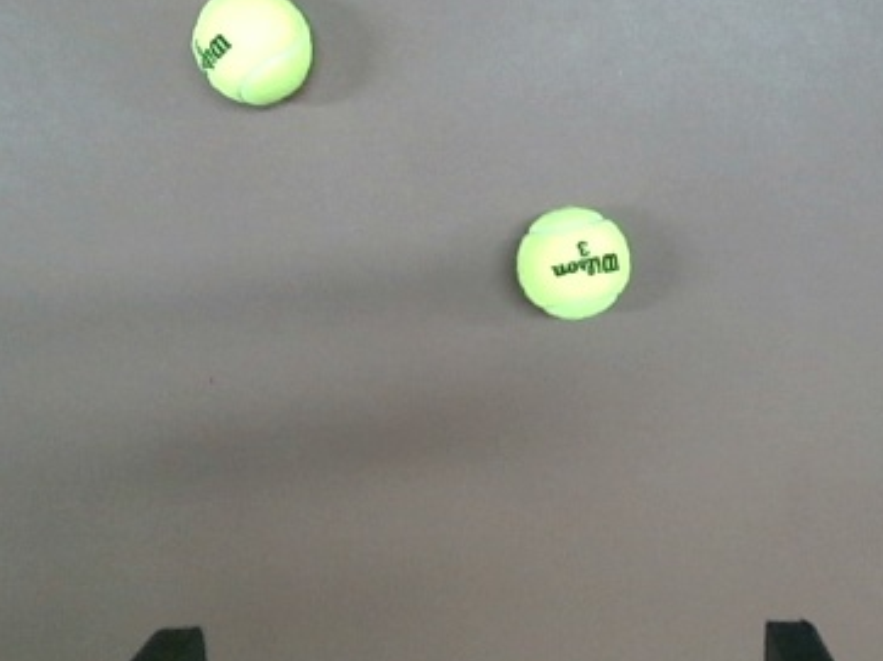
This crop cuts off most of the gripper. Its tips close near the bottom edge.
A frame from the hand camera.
Centering the tool tip on the yellow-green tennis ball at pixel (574, 254) calls for a sideways translation of 1.1 in right.
Going by the hand-eye camera, the hand must shift toward the yellow-green tennis ball at pixel (574, 254) up.
